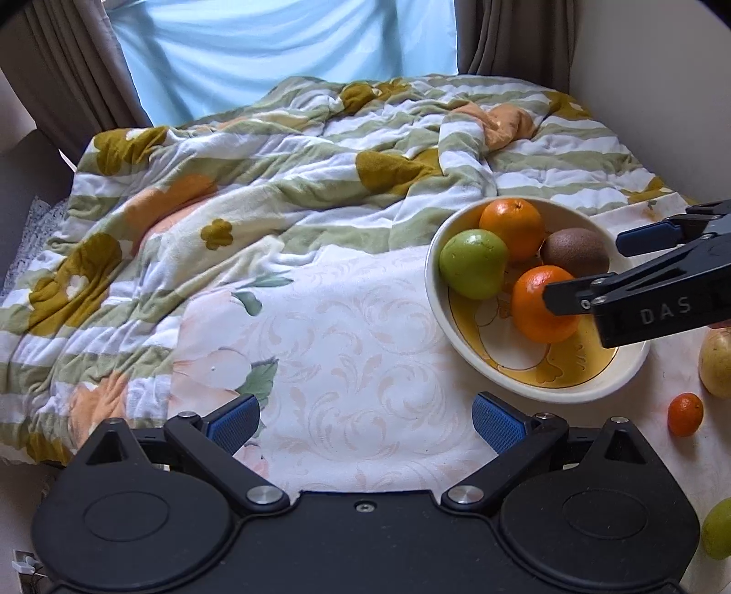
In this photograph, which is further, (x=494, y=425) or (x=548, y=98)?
(x=548, y=98)

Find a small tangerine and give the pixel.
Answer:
(684, 414)

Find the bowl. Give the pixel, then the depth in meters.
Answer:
[439, 315], 0.225 meters

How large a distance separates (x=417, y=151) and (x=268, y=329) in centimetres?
58.2

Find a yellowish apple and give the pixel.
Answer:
[717, 363]

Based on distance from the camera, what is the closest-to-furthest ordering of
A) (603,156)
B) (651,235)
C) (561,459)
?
(561,459)
(651,235)
(603,156)

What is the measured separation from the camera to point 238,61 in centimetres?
96.0

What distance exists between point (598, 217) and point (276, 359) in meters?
0.379

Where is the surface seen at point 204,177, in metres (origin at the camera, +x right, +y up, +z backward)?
(-0.363, 0.319, -0.658)

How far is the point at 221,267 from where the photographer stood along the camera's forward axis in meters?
0.571

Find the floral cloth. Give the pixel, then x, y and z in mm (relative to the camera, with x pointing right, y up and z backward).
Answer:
[347,347], at (-14, -22, -260)

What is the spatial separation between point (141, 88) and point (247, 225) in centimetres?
102.9

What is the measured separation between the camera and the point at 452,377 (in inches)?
9.30

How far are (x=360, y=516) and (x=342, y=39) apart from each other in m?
1.421

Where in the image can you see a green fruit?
(718,533)

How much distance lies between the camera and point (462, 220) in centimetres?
27.4

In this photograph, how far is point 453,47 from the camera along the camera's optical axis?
102.4 centimetres

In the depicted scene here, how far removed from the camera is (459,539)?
0.049 metres

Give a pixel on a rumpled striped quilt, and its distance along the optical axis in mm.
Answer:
(274, 183), 604 mm

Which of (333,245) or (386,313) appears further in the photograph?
(333,245)

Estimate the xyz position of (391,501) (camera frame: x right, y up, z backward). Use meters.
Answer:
(0.005, -0.036, -0.061)

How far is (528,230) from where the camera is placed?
0.242 m

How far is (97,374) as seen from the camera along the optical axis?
503 millimetres
